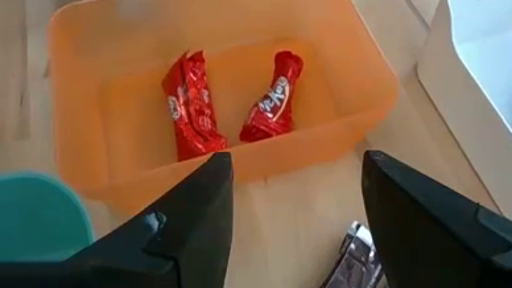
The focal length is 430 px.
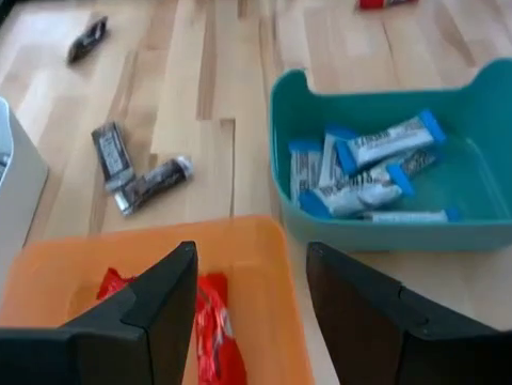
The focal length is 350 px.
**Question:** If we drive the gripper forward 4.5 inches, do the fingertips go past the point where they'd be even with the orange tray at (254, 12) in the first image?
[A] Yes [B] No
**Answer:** B

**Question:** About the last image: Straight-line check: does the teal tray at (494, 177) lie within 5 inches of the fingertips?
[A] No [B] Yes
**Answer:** A

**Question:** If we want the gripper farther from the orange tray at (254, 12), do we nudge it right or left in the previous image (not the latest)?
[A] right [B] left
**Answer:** A

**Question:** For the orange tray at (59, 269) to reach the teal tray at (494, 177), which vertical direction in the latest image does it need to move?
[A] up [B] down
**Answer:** A

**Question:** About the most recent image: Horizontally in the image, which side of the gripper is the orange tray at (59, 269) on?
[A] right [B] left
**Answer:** B

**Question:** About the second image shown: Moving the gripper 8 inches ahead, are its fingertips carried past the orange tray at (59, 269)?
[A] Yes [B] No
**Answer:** A

